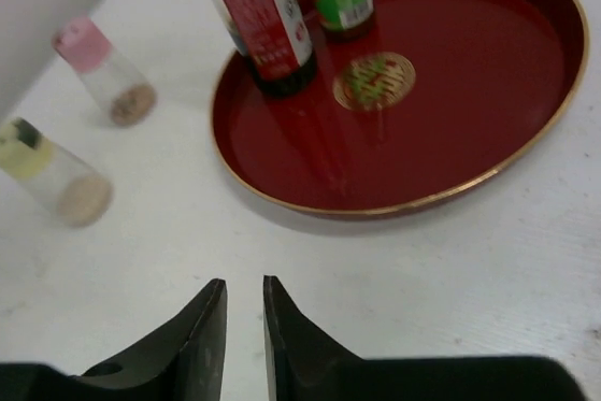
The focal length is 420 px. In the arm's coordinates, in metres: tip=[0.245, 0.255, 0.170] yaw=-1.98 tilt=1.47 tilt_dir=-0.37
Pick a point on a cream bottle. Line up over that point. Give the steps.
Cream bottle: at (52, 169)
Where the gripper would land: (342, 385)
Gap right in the image ≈ -0.224 m
Gap up in the image ≈ 0.194 m
Image right, in the arm's axes = (cos(yaw), sin(yaw)) = (cos(-1.98), sin(-1.98)) = (-0.398, -0.917)
Image up, in the arm's axes = (-sin(yaw), cos(yaw)) = (0.917, -0.398)
Move = gap right * image right + gap up * image up = -0.224 * (-0.398, -0.917) + 0.194 * (0.917, -0.398) = (0.267, 0.128) m
Target = tip + move = (0.245, 0.255) + (0.267, 0.128) = (0.512, 0.383) m
Distance to move = sqrt(0.267^2 + 0.128^2) = 0.296 m
Lined up already (within 0.02 m)? 0.296 >= 0.02, so no
